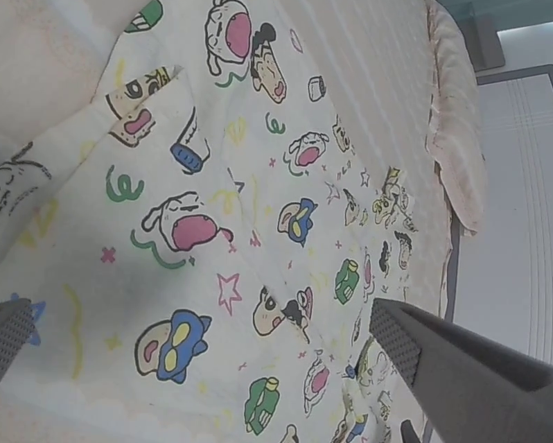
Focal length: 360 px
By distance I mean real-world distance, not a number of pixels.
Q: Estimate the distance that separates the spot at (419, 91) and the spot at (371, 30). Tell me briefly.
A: About 13.8 inches.
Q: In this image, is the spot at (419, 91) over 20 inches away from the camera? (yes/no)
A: yes
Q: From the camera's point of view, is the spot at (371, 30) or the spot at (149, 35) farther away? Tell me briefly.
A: Looks like the spot at (371, 30).
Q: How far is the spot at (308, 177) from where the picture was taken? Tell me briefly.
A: Estimated at 12.3 inches.
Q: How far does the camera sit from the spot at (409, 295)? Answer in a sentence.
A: It's 26.1 inches away.
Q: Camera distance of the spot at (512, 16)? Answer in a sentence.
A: The depth is 54.3 inches.
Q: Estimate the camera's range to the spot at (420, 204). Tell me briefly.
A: Around 28.4 inches.
